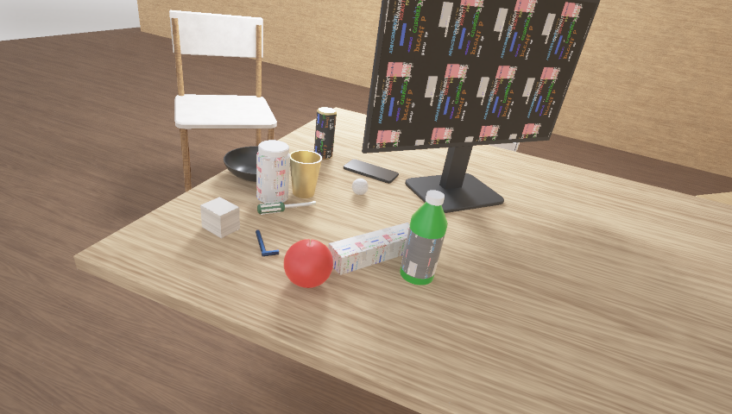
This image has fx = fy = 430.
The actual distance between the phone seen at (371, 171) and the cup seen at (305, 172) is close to 24.8 cm.
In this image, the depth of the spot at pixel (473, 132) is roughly 102.8 cm.
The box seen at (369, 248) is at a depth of 77.9 cm.
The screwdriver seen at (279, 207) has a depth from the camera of 90.7 cm.
